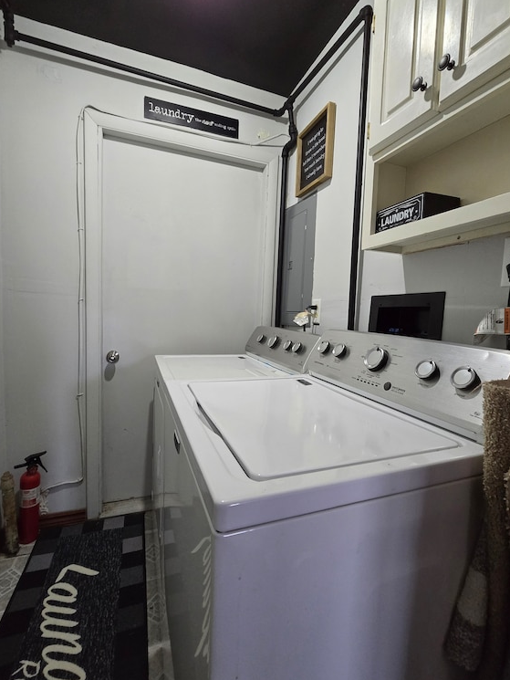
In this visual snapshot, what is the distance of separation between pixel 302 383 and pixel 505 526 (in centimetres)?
63

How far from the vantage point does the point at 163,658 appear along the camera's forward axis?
1112 millimetres

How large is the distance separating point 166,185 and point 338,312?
1310mm

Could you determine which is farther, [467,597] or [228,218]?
[228,218]

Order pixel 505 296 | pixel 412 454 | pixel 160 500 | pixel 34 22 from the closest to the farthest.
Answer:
pixel 412 454 < pixel 505 296 < pixel 160 500 < pixel 34 22

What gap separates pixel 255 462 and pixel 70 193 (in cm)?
187

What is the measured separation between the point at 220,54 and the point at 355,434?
85.5 inches

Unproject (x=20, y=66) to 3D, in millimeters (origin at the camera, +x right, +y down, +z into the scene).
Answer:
(-1183, -1385, 1599)

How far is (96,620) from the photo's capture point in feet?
4.07

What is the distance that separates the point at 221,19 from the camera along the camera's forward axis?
155 centimetres

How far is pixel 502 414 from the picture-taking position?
52cm

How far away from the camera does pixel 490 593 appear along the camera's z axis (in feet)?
1.85

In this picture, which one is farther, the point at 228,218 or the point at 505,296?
the point at 228,218

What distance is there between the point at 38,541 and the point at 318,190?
2.40 meters

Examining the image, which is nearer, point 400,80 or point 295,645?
point 295,645

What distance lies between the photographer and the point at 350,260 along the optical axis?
59.0 inches

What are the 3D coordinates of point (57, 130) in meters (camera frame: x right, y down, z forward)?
(-1.05, -1.12, 1.69)

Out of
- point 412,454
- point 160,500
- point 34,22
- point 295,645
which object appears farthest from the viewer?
point 34,22

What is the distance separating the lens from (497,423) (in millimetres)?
524

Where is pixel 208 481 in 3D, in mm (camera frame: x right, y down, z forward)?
(-66, 201, 459)

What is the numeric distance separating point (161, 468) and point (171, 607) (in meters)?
0.38

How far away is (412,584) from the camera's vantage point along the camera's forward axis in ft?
1.80

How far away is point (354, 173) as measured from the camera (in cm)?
150
